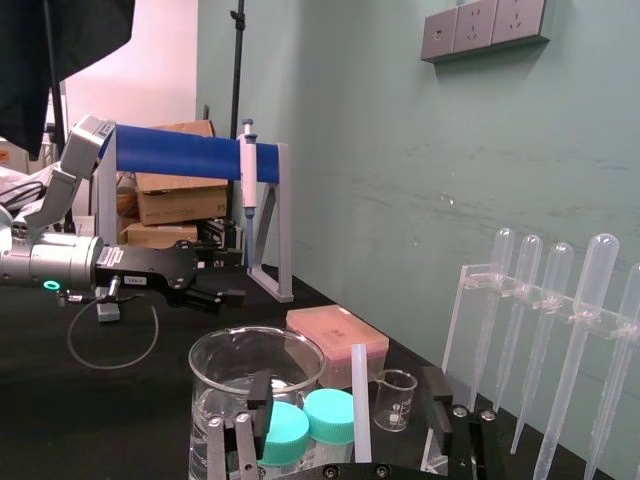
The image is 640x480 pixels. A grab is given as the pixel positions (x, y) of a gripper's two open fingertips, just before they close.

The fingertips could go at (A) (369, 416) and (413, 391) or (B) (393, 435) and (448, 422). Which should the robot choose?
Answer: A

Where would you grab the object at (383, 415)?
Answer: [[367, 390], [418, 417]]

